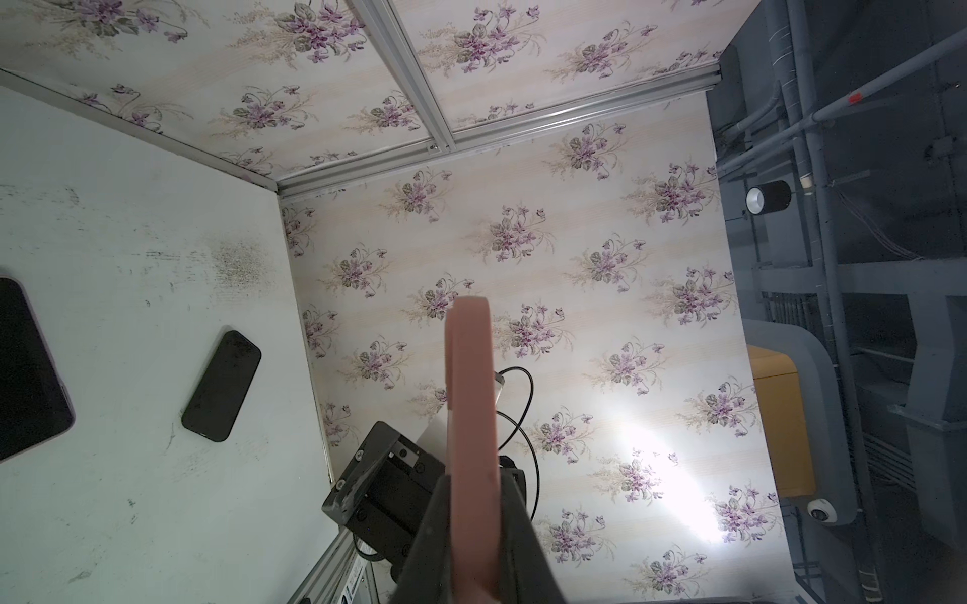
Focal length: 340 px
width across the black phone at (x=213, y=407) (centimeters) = 7
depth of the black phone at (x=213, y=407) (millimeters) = 497
